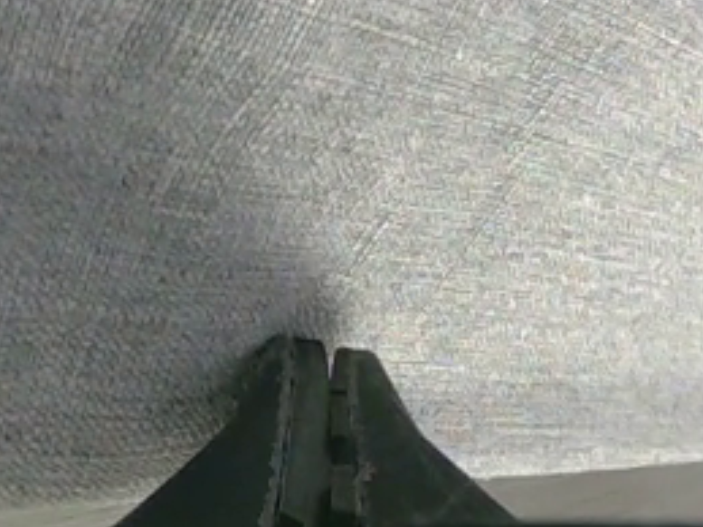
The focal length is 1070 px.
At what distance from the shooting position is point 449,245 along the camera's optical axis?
0.157 meters

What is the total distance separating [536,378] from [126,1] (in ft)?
0.395

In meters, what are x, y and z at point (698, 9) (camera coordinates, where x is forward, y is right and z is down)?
(0.154, 0.051, -0.037)

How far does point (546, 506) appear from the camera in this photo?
0.788 feet

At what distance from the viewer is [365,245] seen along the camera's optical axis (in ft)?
0.482

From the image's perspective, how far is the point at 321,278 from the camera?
0.146m

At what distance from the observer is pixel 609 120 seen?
15.8 cm

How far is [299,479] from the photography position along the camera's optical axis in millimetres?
94

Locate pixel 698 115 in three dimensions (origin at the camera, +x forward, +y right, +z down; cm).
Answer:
(17.0, 5.6, -2.4)

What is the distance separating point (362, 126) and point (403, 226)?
2.2 cm

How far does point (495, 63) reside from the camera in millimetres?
137

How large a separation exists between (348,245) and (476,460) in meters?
0.078

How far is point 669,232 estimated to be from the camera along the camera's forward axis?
0.190 m

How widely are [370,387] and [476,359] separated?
2.59 inches

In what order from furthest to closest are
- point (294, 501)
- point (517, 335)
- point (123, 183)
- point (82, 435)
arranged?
point (517, 335) → point (82, 435) → point (123, 183) → point (294, 501)

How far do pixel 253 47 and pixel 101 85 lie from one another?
1.7 centimetres

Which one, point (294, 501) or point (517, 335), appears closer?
point (294, 501)

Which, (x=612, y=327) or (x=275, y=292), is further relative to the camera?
(x=612, y=327)

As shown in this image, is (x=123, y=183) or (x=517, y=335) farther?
(x=517, y=335)

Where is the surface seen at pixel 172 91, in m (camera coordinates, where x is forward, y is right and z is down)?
(0.112, -0.019, -0.018)

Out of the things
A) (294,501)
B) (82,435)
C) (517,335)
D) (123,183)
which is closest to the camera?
(294,501)

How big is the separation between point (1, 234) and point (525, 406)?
119 millimetres

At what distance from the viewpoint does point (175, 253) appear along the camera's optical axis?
0.421ft
